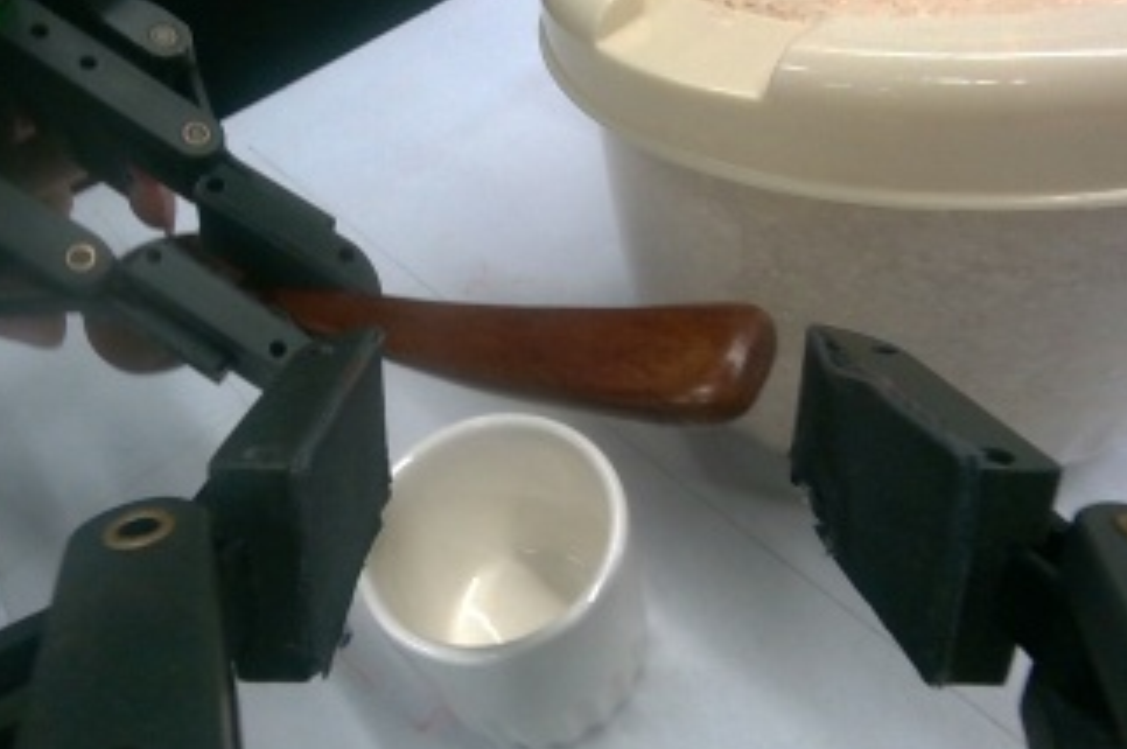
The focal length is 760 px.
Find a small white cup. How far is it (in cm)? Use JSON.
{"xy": [502, 589], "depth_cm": 22.1}
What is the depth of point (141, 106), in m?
0.14
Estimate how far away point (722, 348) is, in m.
0.09
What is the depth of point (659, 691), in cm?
20.6
